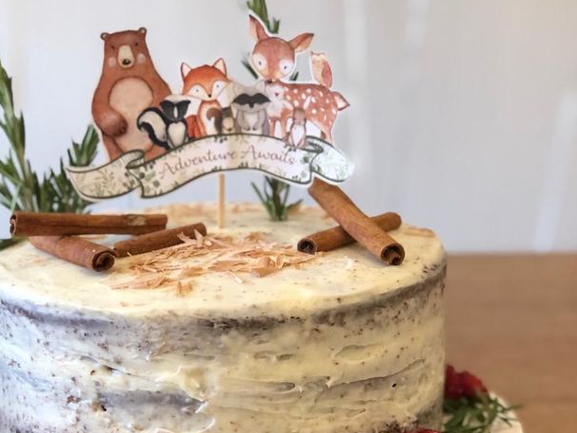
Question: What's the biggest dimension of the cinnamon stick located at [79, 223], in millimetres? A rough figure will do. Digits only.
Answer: 71

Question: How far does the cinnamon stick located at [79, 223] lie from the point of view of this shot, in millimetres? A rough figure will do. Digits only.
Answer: 718

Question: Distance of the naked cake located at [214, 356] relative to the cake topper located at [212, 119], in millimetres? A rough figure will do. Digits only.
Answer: 144

